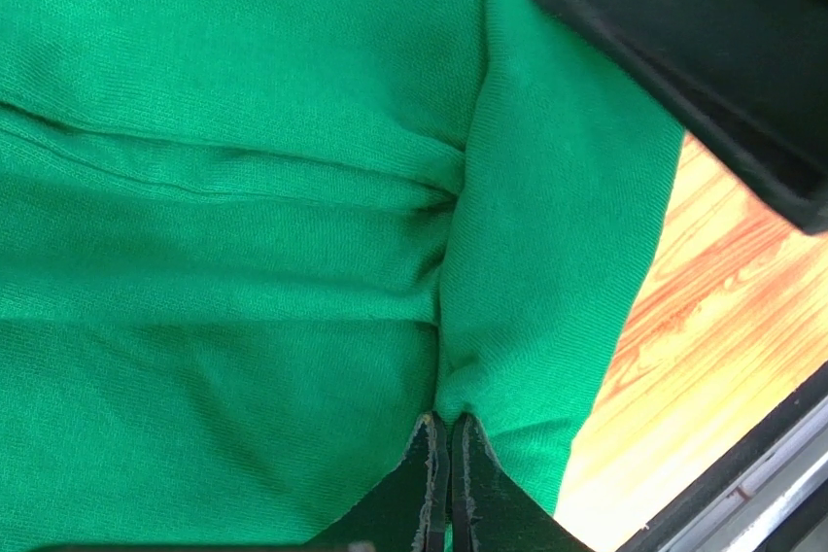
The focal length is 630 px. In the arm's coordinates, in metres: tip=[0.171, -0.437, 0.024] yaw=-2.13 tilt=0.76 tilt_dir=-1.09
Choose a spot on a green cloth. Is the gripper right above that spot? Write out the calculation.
Green cloth: at (231, 226)
Going straight down, the gripper lands at: (431, 418)
Error right in the image ≈ -0.045 m
Error up in the image ≈ 0.047 m
Image right, in the arm's axes = (cos(yaw), sin(yaw)) = (cos(-2.13), sin(-2.13)) = (-0.531, -0.848)
Image up, in the arm's axes = (-sin(yaw), cos(yaw)) = (0.848, -0.531)
Move = error right * image right + error up * image up = -0.045 * (-0.531, -0.848) + 0.047 * (0.848, -0.531) = (0.064, 0.013) m
Target = tip + move = (0.171, -0.437) + (0.064, 0.013) = (0.235, -0.424) m
Distance to move = sqrt(0.064^2 + 0.013^2) = 0.065 m
Lined up (within 0.02 m)? 0.065 >= 0.02, so no
